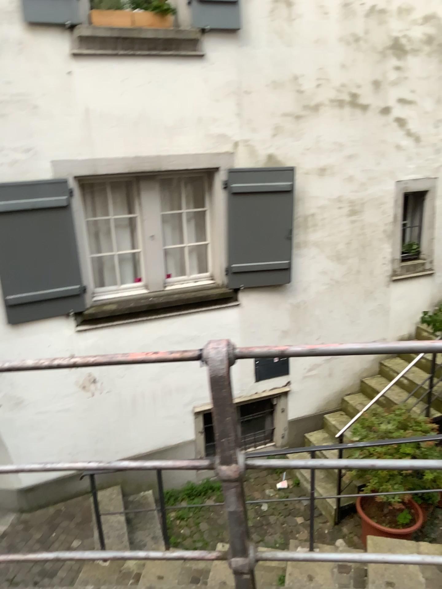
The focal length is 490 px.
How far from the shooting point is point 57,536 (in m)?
4.44

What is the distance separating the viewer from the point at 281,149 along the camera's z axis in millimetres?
4863

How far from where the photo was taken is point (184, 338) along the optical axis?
494cm

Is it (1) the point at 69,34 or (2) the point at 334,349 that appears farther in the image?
(1) the point at 69,34

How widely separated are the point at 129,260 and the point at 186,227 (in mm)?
657

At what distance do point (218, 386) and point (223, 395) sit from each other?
0.02 meters

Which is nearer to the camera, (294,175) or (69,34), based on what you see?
(69,34)

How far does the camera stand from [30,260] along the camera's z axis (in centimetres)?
416

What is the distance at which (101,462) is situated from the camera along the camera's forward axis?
134cm

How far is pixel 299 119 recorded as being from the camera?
4867mm

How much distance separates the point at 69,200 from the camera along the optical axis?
4.23m

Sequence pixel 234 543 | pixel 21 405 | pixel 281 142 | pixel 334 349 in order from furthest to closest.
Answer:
pixel 281 142 → pixel 21 405 → pixel 234 543 → pixel 334 349

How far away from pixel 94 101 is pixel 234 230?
1.72 meters

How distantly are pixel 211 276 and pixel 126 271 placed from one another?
2.80 feet

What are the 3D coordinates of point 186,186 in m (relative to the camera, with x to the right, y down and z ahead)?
(-0.35, -1.06, 4.85)

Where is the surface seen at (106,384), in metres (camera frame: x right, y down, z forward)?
(-1.11, 0.87, 4.66)

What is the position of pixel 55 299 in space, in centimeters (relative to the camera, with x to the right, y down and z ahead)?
(-148, 6, 435)

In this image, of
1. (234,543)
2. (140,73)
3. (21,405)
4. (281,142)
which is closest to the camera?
(234,543)

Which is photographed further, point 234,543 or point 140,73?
point 140,73

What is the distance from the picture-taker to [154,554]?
1.48 m

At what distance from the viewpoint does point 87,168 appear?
4.24 metres

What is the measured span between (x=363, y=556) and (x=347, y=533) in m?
2.41

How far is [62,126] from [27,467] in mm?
3290
